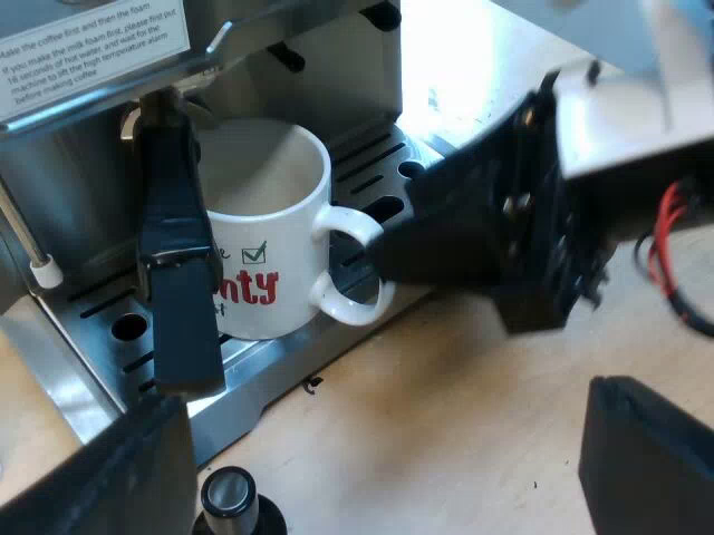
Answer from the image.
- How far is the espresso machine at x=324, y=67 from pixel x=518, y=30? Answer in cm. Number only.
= 37.4
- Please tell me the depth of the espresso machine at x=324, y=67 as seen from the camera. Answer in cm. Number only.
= 44.3
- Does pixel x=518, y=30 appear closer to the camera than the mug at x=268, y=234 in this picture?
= No.
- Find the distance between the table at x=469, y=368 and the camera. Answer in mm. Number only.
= 442
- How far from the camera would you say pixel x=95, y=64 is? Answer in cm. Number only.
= 21.5
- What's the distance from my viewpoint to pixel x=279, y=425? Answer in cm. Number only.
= 40.7
